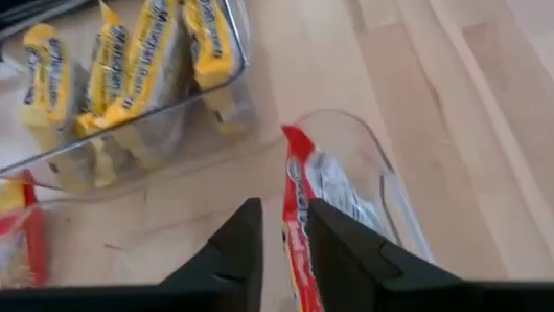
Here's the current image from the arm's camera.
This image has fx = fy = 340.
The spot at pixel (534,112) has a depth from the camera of 293 mm.
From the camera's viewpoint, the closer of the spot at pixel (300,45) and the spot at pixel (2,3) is the spot at pixel (300,45).
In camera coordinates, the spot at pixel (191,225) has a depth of 311 mm.
